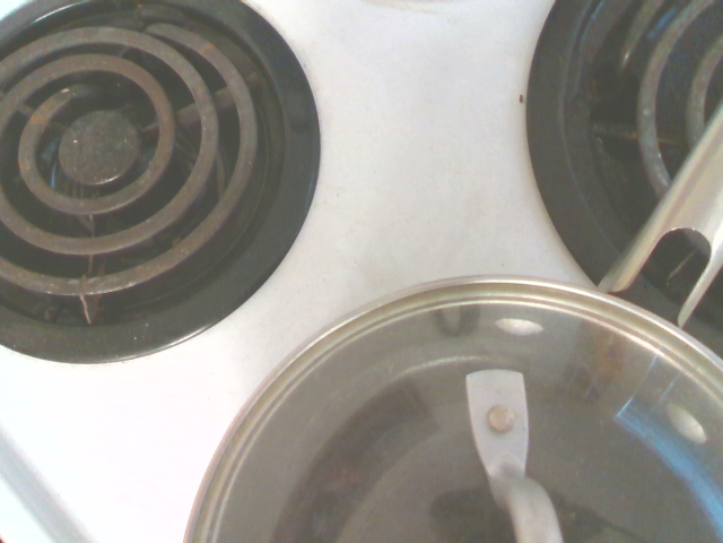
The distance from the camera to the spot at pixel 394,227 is 28.9 centimeters.
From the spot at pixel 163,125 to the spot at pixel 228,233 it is 5.7 centimeters.
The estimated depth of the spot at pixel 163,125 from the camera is 29.6 centimeters.
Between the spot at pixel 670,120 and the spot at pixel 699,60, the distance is 2.9 centimeters.
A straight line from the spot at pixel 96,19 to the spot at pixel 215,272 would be 13.4 centimeters long.
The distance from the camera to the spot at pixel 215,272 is 28.3 centimeters.
